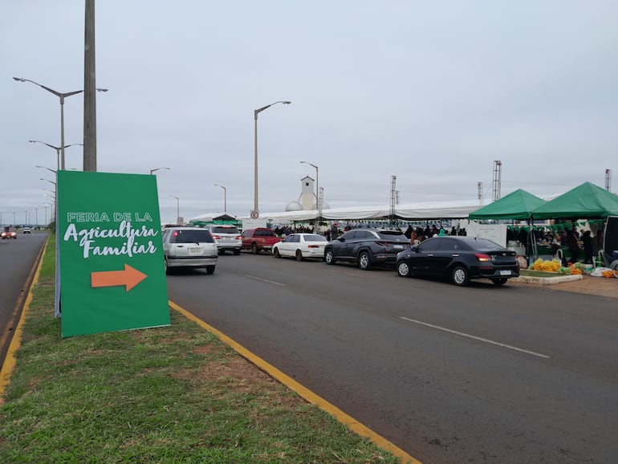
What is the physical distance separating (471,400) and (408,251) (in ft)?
39.4

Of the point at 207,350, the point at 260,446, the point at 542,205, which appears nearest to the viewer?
the point at 260,446

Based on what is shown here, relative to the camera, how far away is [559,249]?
20.6 meters

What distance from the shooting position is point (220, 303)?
1032cm

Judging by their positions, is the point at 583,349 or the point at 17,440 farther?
the point at 583,349

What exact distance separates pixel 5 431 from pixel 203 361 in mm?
2170

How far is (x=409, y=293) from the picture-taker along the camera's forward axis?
488 inches

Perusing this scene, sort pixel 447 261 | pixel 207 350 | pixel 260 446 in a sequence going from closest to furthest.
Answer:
pixel 260 446 → pixel 207 350 → pixel 447 261

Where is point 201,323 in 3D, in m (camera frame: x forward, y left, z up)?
(7.85, 1.79, -1.51)

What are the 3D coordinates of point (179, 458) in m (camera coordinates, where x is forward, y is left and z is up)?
(3.30, 0.91, -1.59)

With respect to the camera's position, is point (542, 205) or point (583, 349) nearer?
point (583, 349)

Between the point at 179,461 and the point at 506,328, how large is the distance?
6.53 metres

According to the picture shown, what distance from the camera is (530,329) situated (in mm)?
8148

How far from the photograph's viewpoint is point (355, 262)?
20.5 m

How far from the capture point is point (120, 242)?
23.1ft

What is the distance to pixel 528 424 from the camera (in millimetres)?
4238

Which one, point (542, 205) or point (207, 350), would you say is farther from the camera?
point (542, 205)

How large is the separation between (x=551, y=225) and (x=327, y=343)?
19.6 metres

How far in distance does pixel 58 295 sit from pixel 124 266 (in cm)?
154

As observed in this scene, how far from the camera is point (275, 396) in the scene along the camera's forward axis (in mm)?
4535

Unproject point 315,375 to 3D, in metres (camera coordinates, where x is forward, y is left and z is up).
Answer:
(5.52, -0.08, -1.67)

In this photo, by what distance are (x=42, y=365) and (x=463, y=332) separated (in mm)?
6087

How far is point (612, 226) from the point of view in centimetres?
1684
